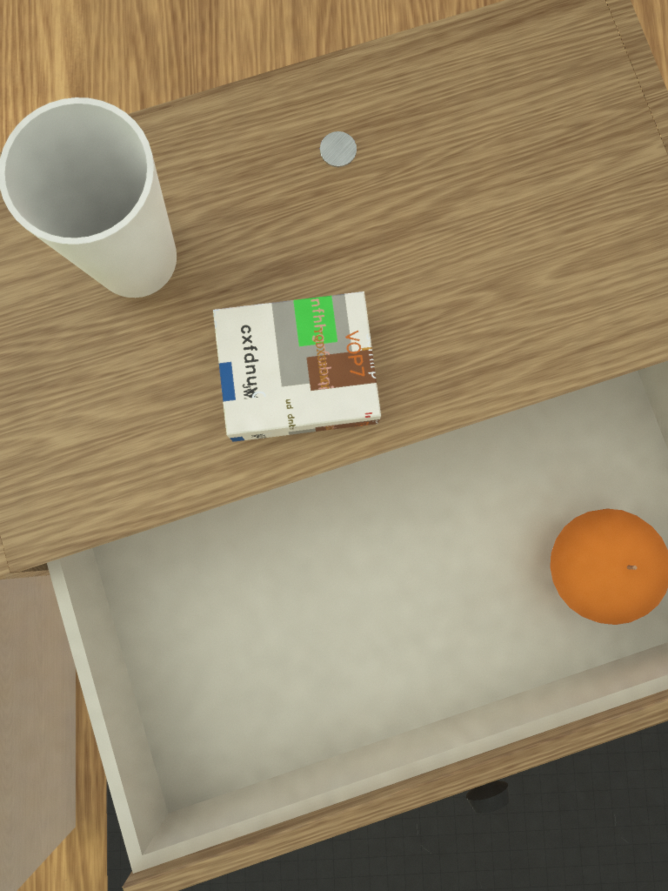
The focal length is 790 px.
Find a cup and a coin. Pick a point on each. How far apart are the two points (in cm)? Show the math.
Cup: at (90, 191), depth ≈ 43.9 cm
Coin: at (337, 149), depth ≈ 48.7 cm
Difference across the image ≈ 14.4 cm
Depth difference = 48.7 − 43.9 = 4.8 cm
Total distance = √(difference across the image² + depth difference²) = √(14.4² + 4.8²) = 15.2 cm
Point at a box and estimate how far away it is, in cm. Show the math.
Pixel: (297, 366)
Edges: (220, 376), (373, 357)
Span in the image = √((373 − 220)² + (376 − 357)²) = 154 px
Actual span ≈ 8.6 cm
Distance = focal length × actual span ÷ span in the image = 790 × 8.6 ÷ 154 = 44.1 cm
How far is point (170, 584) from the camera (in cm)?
56.3
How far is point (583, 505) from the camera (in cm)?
57.1
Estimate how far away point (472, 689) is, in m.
0.55
